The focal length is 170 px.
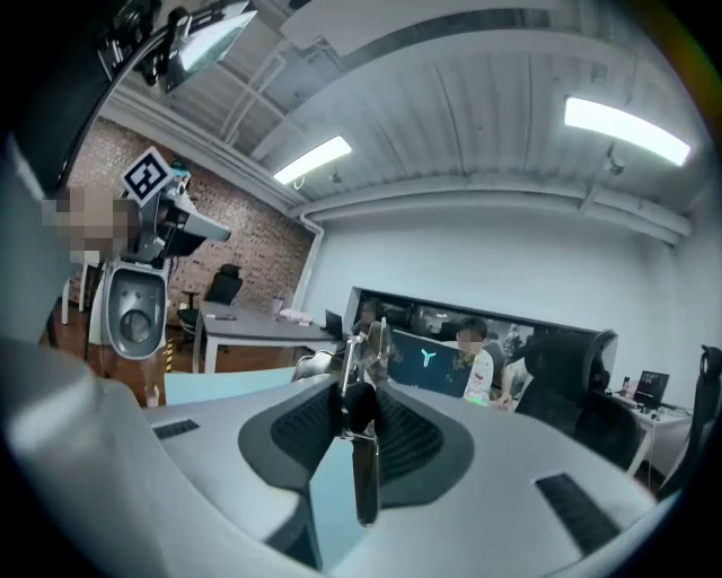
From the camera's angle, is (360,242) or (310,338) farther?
(360,242)

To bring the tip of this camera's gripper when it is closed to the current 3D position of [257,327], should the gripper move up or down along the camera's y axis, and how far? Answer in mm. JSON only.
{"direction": "down", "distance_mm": 195}

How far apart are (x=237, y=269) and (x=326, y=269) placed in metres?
1.281

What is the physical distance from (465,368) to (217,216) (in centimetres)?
287.5

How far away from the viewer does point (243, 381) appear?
483 mm

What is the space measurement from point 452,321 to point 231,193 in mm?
3268

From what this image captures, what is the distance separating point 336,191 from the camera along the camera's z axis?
2.412 metres

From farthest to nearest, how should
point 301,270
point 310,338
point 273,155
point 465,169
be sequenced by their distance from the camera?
1. point 301,270
2. point 273,155
3. point 465,169
4. point 310,338

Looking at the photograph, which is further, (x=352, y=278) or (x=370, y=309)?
(x=352, y=278)

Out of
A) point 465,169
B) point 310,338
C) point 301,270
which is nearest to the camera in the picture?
point 310,338

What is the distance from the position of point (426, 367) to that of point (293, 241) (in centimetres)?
279.9

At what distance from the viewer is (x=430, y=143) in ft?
4.279

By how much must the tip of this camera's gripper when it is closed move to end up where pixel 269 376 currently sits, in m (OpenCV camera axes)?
(-0.351, 0.288, 0.458)

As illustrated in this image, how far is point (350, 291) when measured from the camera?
2374mm

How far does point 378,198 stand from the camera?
175.6cm

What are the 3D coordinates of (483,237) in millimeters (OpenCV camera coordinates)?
(1345, -557, 1620)

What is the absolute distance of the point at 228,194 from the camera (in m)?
1.799

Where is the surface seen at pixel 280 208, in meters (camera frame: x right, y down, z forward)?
(-1.274, -1.240, 2.369)

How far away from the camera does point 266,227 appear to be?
2345 millimetres

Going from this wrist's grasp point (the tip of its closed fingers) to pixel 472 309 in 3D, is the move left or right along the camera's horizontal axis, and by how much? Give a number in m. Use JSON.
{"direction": "right", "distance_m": 1.167}

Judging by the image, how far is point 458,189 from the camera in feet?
4.049

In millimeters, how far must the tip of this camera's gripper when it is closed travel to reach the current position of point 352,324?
2416

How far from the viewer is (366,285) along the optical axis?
229.2cm

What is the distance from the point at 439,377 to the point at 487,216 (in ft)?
6.403

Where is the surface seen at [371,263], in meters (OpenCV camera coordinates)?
(0.131, -0.331, 2.310)

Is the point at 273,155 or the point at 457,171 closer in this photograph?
the point at 457,171

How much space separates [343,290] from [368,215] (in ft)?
3.989
